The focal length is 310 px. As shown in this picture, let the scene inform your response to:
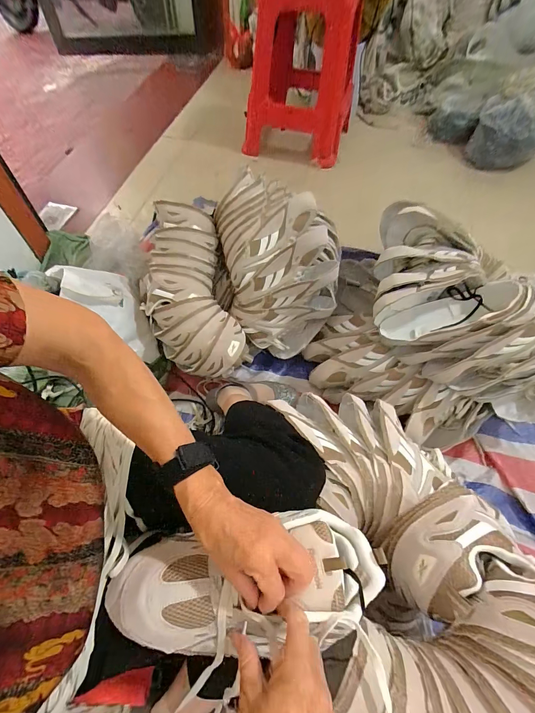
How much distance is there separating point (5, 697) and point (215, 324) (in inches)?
23.00

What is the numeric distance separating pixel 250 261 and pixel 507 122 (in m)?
1.23

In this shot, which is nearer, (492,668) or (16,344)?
(16,344)

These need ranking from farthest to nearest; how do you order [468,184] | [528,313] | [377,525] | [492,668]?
[468,184] > [528,313] > [377,525] > [492,668]

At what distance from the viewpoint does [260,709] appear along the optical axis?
0.609 feet

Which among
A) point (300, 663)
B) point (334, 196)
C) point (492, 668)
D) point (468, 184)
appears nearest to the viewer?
point (300, 663)

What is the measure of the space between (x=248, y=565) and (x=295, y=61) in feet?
5.73

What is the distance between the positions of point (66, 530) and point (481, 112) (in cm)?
182.2

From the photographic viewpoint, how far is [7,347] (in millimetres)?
208

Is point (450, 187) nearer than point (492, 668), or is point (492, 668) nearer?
point (492, 668)

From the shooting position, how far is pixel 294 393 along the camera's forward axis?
76.0cm

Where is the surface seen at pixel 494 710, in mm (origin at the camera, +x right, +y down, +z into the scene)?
(189, 299, 239)

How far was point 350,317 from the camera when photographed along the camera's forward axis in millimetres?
768

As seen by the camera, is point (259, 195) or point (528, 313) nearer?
point (528, 313)

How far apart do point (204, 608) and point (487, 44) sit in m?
2.31

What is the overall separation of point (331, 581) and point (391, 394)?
47.8 centimetres

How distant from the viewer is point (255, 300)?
695 millimetres

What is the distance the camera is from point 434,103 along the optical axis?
153.3 cm

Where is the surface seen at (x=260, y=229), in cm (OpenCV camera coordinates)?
(-2.1, -25.5, 68.2)

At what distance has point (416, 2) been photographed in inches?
75.51

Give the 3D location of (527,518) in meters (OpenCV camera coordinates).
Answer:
(0.530, 0.342, 0.640)

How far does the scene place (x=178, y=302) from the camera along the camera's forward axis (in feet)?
2.19

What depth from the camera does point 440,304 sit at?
28.11 inches
